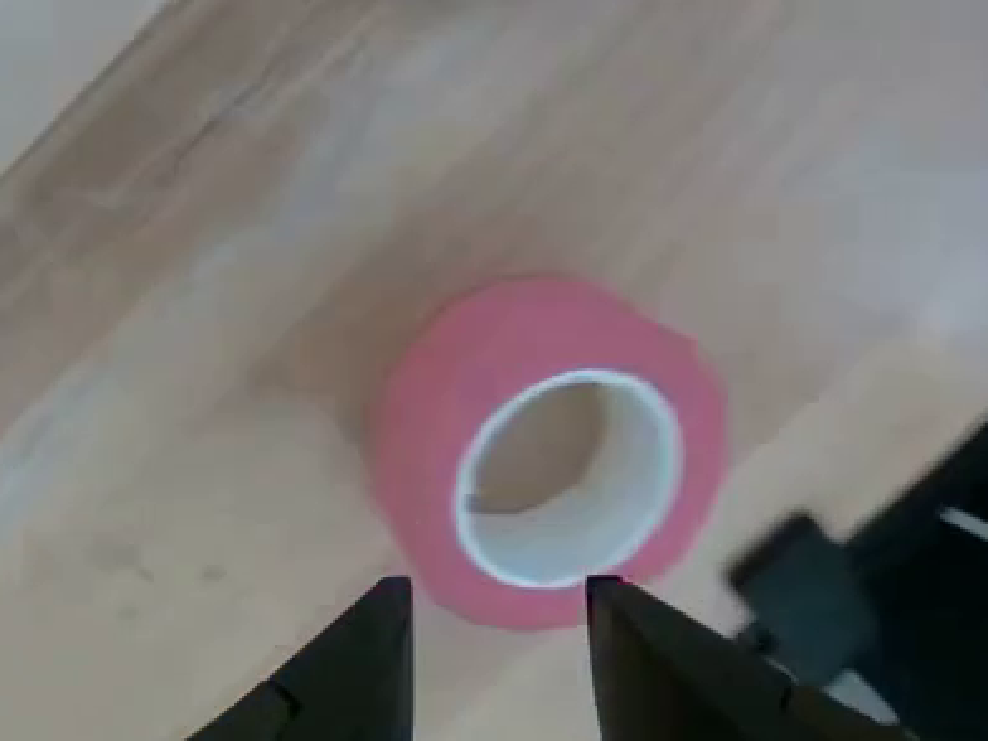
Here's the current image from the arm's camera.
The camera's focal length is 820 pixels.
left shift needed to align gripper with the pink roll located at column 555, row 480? No.
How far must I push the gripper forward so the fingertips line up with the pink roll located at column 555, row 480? 5.6 centimeters.
